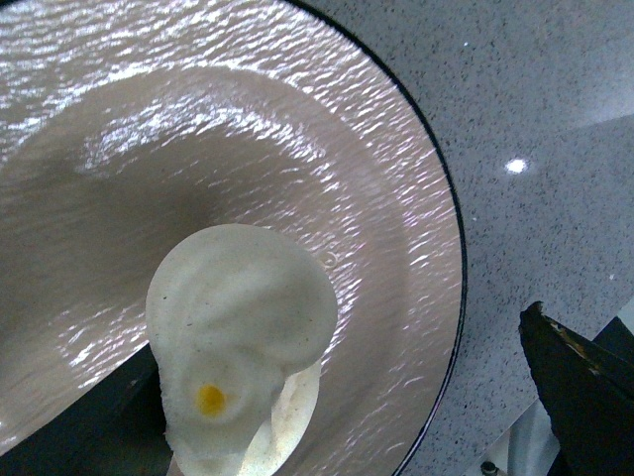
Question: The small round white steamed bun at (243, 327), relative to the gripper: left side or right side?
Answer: left

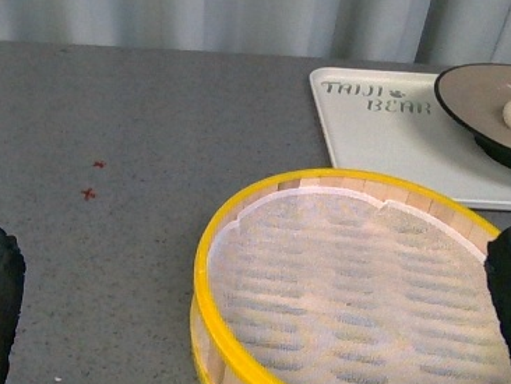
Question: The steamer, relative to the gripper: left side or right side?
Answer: right

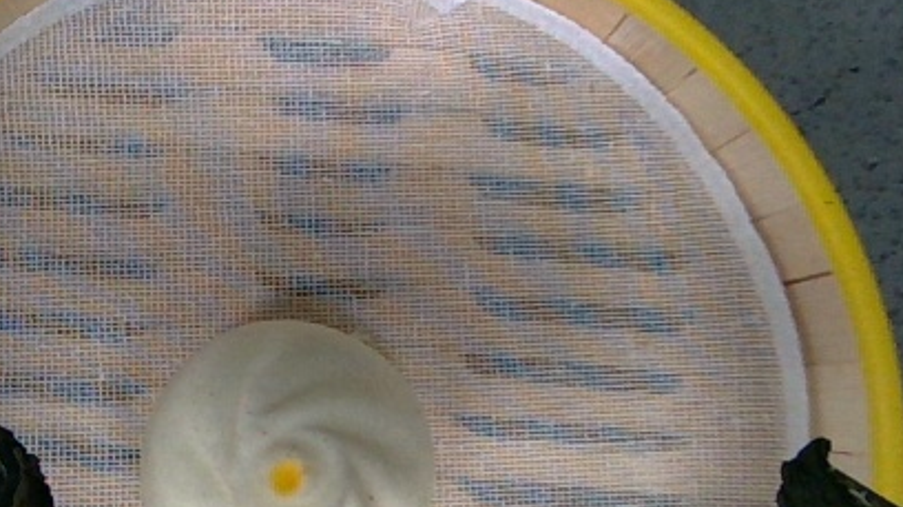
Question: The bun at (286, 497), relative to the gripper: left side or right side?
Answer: left

